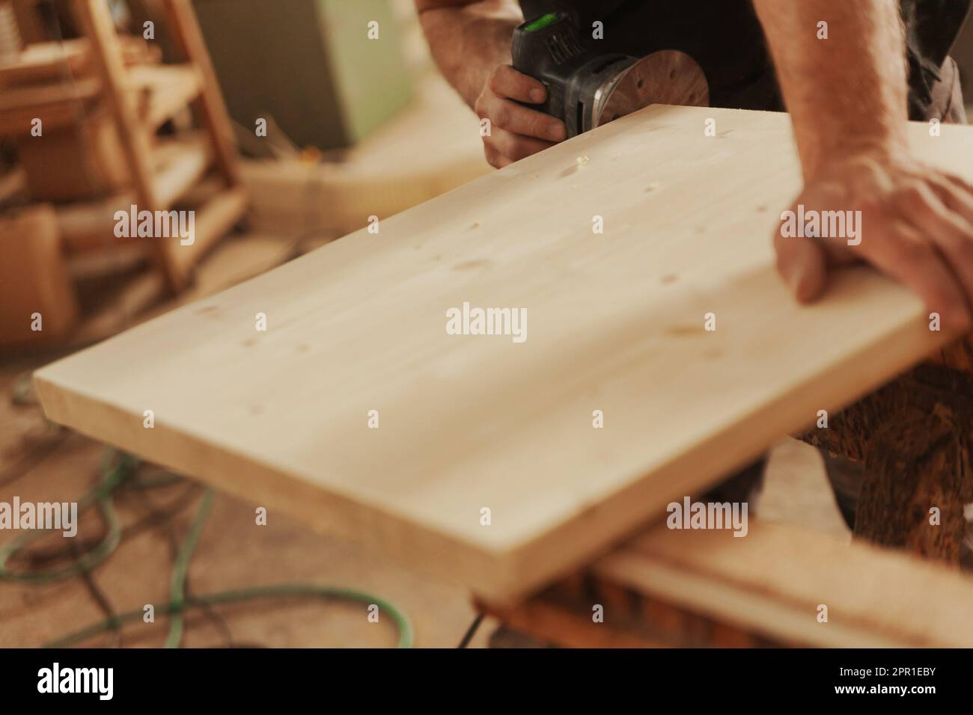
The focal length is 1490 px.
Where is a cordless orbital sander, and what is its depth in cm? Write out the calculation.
Location: (600, 76)
Endpoints: (513, 57), (707, 97)
Apparent size = √((707 - 513)² + (97 - 57)²) = 198 px
Actual size ≈ 19.0 cm
Depth = focal length × actual size / apparent size = 1490 × 19.0 / 198 = 143.0 cm
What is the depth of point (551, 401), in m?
1.001
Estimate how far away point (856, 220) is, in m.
1.076
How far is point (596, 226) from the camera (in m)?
1.199
